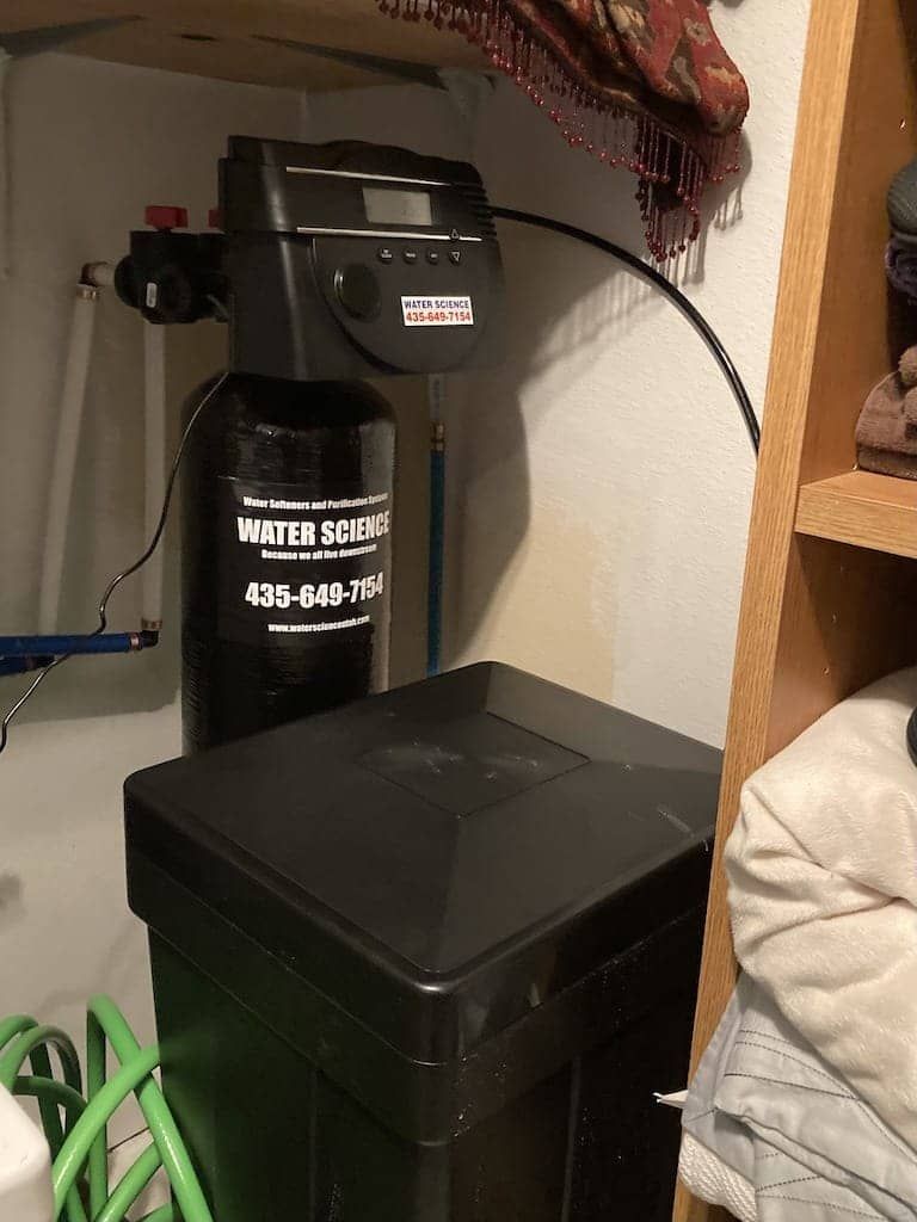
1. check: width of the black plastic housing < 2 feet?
yes
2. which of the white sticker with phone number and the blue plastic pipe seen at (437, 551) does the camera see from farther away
the blue plastic pipe
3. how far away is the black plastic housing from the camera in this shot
5.4 feet
